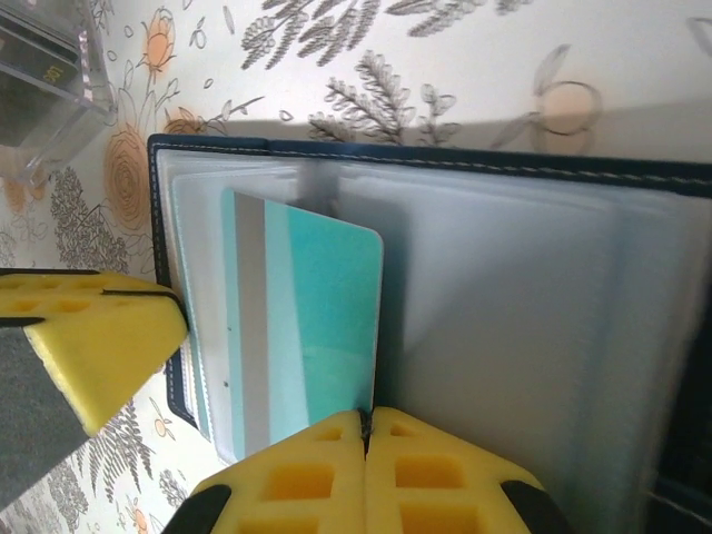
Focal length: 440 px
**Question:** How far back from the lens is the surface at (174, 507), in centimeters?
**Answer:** ~18.8 centimeters.

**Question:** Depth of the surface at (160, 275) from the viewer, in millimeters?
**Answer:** ~158 millimeters.

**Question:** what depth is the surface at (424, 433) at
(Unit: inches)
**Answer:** ~3.1 inches.

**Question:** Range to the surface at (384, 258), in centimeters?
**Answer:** ~9.4 centimeters.

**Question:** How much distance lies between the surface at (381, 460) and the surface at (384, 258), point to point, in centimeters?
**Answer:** ~4.1 centimeters.

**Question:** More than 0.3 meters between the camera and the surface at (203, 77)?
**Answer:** No.

